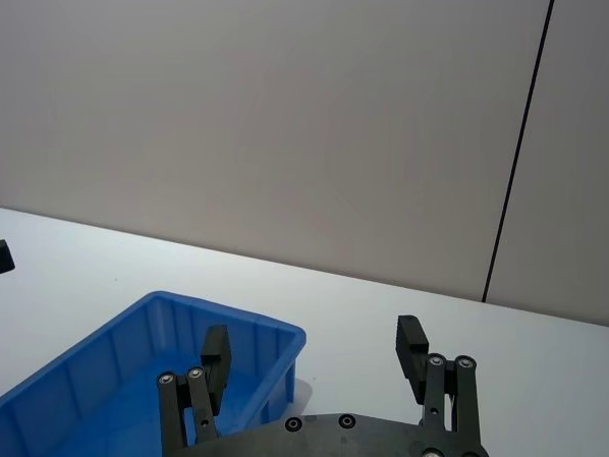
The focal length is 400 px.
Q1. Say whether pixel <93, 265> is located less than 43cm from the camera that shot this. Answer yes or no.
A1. No

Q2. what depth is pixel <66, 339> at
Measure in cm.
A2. Around 45.4cm

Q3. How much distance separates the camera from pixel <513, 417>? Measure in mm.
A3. Around 365mm

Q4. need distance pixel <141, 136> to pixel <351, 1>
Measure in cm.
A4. Around 39.2cm

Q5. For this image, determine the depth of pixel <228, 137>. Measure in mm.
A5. Around 603mm

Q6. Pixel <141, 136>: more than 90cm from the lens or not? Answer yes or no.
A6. No

